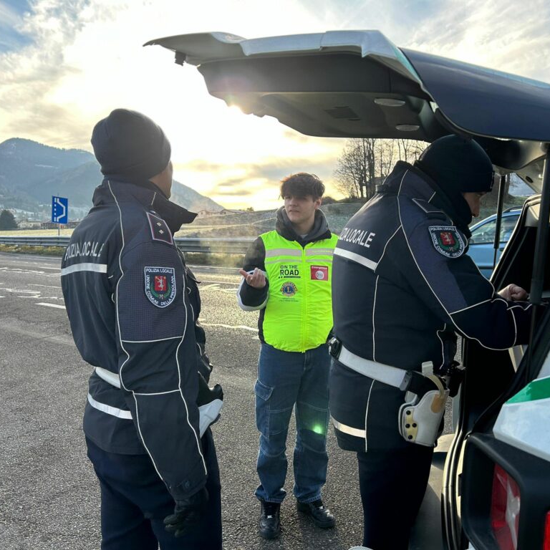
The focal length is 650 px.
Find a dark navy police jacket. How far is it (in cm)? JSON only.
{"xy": [137, 331], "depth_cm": 162.4}
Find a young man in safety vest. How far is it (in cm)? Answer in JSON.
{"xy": [292, 348], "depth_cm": 275.9}
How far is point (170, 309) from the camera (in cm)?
166.3
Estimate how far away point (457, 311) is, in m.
1.695
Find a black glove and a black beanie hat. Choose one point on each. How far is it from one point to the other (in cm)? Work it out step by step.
Black glove: at (187, 513), depth: about 168.4 cm
Black beanie hat: at (130, 146), depth: about 178.5 cm
Offset in the image plane: about 99.0 cm
Depth offset = 178.5 - 168.4 = 10.1 cm
Distance = sqrt(offset in the image plane^2 + depth offset^2) = sqrt(99.0^2 + 10.1^2) = 99.5 cm
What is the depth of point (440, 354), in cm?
186.6
